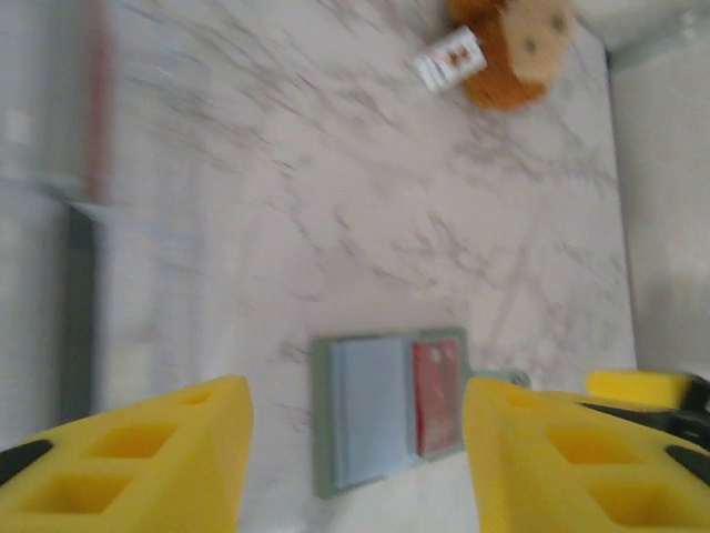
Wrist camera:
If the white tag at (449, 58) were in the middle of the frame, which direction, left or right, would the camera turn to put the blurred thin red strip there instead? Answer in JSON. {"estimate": "left"}
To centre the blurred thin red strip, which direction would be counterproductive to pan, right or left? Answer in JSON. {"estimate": "right"}
